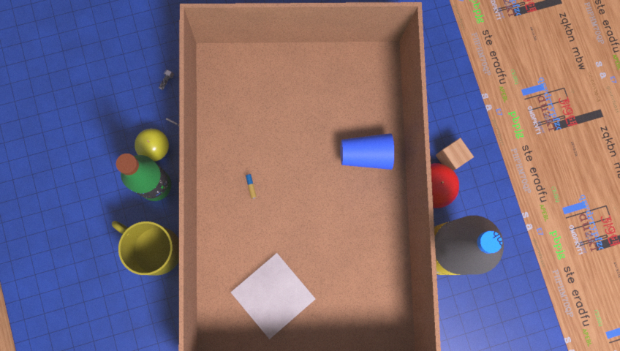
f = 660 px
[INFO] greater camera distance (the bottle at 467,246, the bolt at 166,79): the bolt
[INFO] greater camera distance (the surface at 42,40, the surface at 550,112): the surface at 550,112
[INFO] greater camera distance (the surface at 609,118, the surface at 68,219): the surface at 609,118
